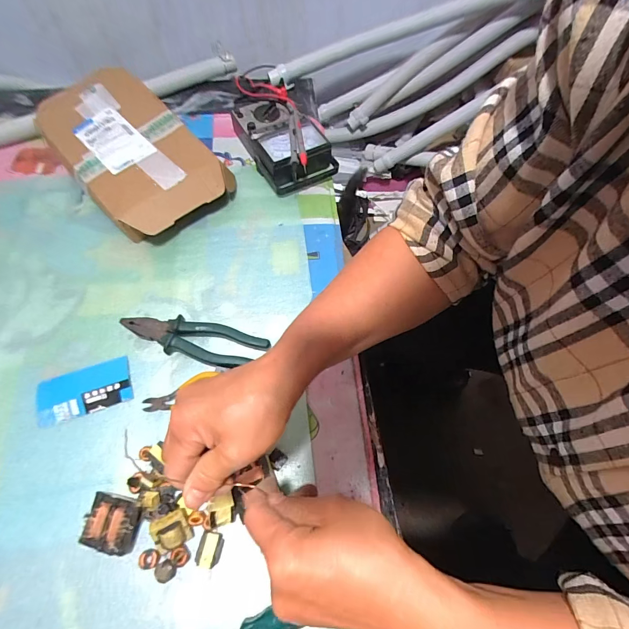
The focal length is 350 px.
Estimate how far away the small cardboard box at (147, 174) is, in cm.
56.2
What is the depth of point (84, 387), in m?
0.437
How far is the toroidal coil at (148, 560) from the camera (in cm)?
37.6
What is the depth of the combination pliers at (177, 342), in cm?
46.7
